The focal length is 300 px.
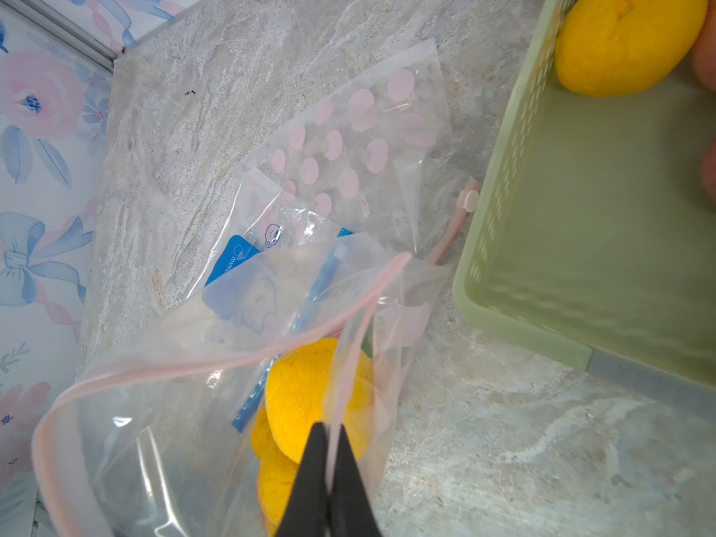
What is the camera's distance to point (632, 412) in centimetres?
21.1

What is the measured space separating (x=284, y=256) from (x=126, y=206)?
0.344 metres

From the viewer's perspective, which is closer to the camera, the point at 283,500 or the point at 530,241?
the point at 283,500

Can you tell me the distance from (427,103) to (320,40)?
0.161 metres

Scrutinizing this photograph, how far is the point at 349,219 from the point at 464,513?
24.3cm

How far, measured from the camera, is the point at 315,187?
0.317 m

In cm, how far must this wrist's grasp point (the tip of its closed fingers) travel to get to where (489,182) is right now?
15.3

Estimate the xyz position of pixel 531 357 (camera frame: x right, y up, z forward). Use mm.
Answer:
(125, -61, 234)

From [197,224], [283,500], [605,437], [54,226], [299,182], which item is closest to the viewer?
[283,500]

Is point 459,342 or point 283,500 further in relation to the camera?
point 459,342

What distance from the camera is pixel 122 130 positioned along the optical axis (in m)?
0.490

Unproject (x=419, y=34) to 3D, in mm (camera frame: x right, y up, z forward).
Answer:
(58, 212, 298)

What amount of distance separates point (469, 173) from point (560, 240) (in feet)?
0.273

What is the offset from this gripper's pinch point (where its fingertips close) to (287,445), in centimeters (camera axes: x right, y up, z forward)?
(-2.9, -3.6, 6.1)

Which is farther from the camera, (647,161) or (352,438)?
(647,161)

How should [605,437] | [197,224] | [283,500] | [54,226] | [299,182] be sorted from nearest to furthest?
[283,500]
[605,437]
[299,182]
[197,224]
[54,226]

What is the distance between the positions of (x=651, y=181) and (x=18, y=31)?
86.4 cm

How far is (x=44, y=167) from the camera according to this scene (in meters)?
0.483

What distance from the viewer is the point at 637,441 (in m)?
0.208

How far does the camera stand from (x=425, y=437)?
25.3 centimetres

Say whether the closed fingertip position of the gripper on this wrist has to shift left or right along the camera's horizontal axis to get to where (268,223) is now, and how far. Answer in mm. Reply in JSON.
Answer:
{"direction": "left", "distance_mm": 94}

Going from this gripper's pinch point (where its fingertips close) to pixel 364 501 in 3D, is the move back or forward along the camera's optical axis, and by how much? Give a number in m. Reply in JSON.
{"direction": "back", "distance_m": 0.030}

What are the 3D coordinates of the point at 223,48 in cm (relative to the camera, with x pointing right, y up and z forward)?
(-19.2, 29.1, 40.9)

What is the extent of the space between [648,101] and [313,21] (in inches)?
12.84

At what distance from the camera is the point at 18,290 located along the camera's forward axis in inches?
17.62

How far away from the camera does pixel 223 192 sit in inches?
14.73

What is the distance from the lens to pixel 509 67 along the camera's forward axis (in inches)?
10.38
